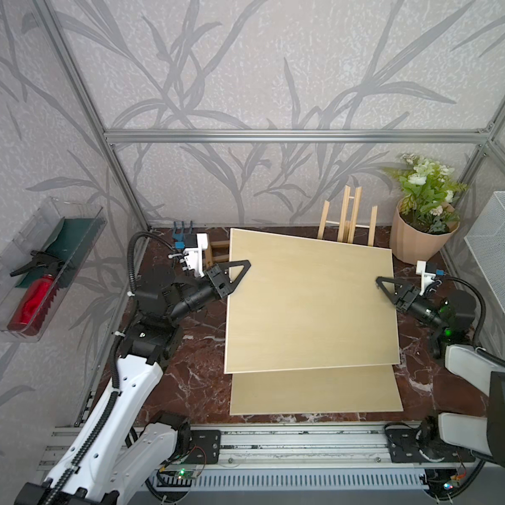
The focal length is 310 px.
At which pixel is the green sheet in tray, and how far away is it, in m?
(74, 245), 0.685 m
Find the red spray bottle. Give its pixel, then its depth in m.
(28, 314), 0.570 m
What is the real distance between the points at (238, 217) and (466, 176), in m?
0.840
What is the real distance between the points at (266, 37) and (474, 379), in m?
0.891
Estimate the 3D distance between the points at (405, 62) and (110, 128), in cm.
87.3
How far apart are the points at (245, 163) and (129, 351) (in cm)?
73.4
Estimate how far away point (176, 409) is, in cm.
81.3
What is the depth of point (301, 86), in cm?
87.6
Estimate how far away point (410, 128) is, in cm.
96.7
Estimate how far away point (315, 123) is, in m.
0.959
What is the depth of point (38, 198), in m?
0.733
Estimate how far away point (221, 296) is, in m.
0.586
